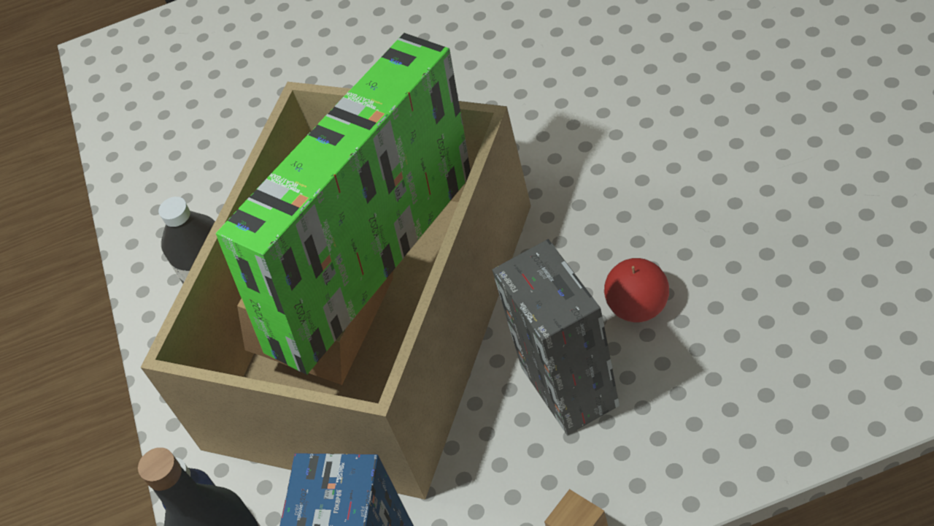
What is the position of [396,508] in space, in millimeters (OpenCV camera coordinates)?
(-64, 224, 1215)

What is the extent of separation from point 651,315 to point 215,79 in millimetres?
711

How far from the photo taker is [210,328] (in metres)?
1.385

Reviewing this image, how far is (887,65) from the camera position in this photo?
1.561m

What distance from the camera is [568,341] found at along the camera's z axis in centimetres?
123.2

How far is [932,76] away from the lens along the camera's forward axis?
1538 millimetres

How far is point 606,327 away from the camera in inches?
55.91

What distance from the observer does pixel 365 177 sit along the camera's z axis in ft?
4.071

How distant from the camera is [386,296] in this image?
1.495 meters

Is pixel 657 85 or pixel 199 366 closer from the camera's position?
pixel 199 366

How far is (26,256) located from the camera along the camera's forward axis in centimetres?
269.1

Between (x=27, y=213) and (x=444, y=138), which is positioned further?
(x=27, y=213)

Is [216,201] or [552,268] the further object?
[216,201]

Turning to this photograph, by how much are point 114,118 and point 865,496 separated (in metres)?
1.250

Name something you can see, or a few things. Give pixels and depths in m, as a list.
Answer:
- box (557, 335): 1.217 m

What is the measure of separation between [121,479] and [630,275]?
1.285 meters

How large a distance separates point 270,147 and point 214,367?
0.246 m

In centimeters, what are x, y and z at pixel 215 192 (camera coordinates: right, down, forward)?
(-31.0, -8.7, 164.3)
